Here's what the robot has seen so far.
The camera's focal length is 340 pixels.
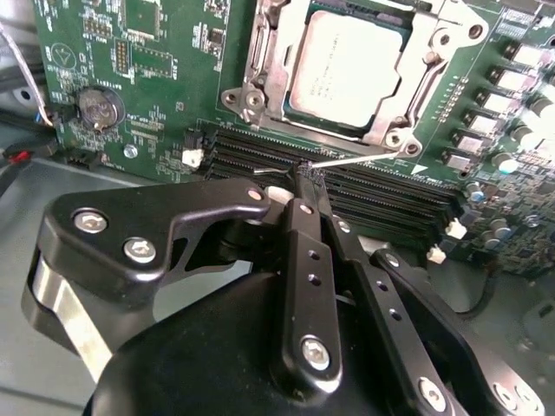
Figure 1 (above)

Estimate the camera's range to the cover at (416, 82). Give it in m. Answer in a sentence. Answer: The distance from the camera to the cover at (416, 82) is 0.147 m.
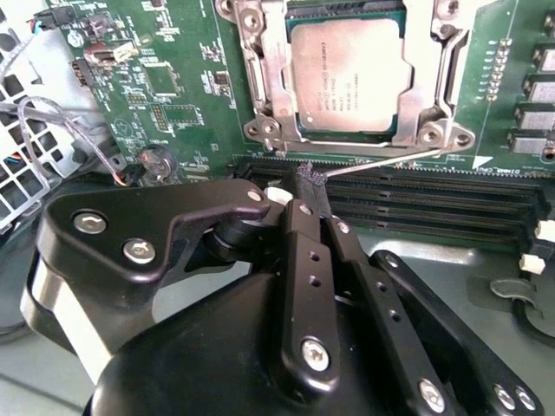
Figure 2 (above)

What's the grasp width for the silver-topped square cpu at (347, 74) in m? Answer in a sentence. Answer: A gripper closing on the silver-topped square cpu at (347, 74) needs an opening of about 0.044 m.
